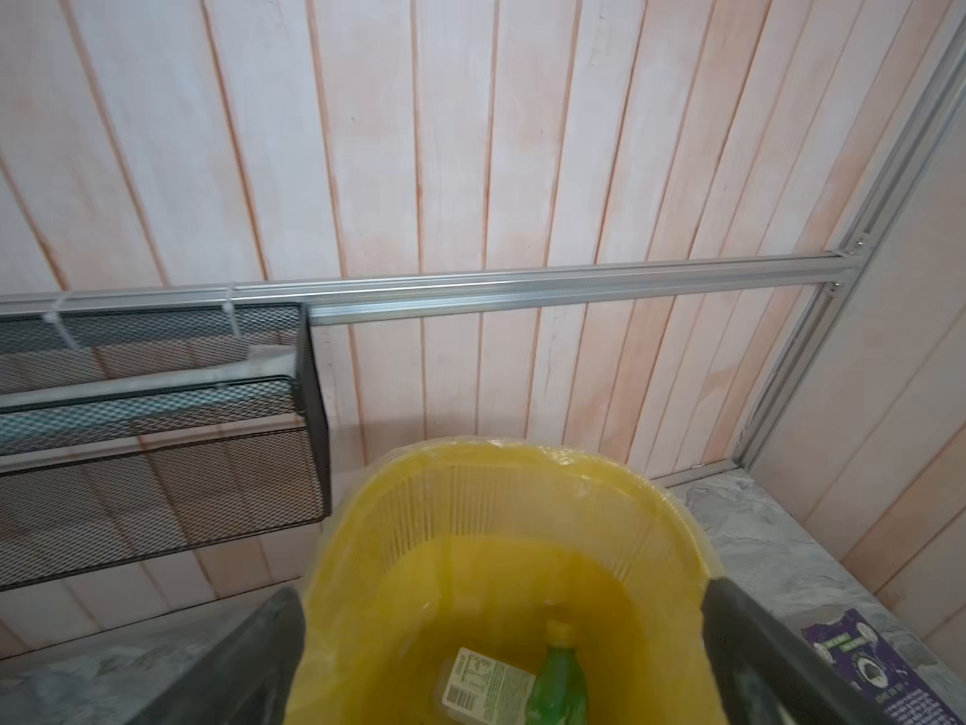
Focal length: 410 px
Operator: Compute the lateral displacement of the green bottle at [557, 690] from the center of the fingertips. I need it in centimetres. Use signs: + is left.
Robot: -5.5
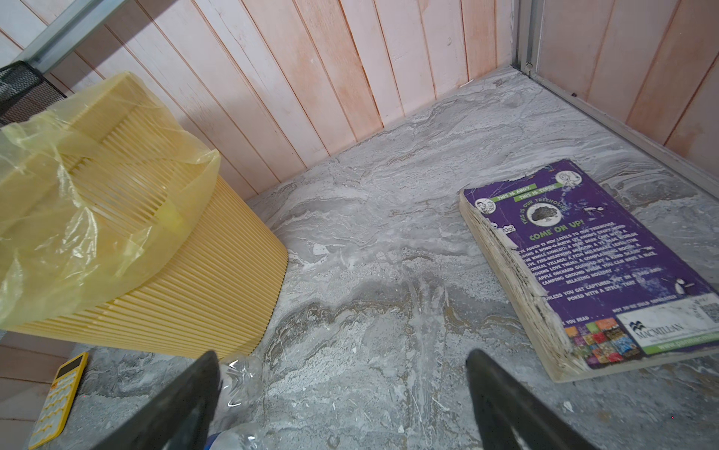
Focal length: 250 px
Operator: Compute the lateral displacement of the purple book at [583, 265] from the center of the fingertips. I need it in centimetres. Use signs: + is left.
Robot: -22.4
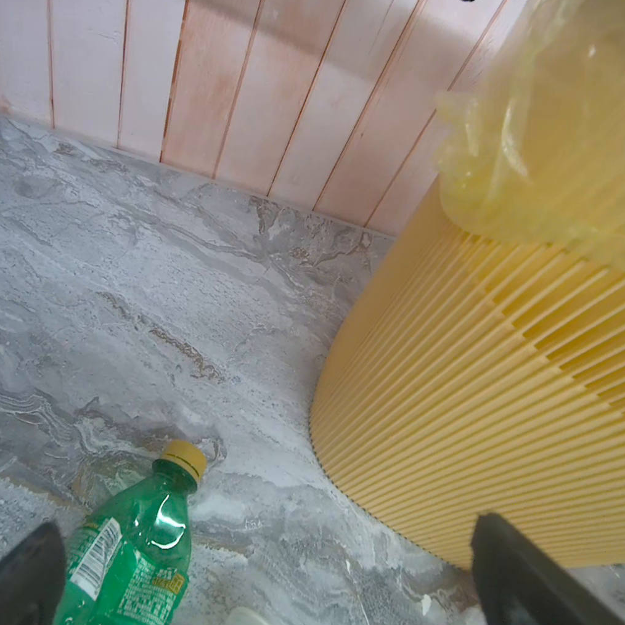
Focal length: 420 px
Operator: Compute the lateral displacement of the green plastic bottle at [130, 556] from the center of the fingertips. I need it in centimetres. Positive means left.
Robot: 7.5
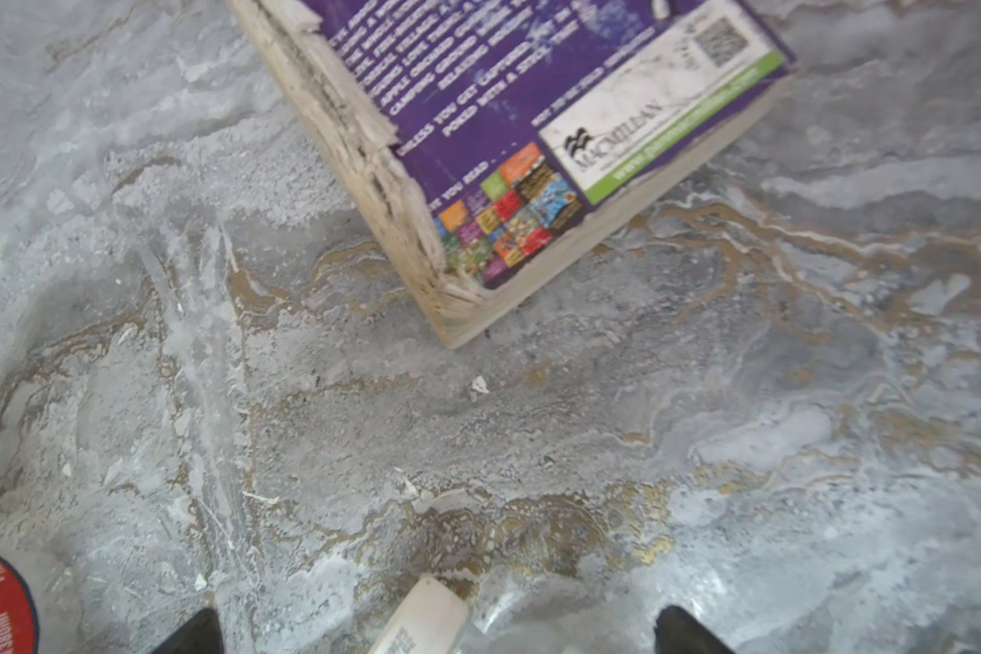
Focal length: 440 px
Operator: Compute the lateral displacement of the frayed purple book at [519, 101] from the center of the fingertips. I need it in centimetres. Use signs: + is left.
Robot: -2.8
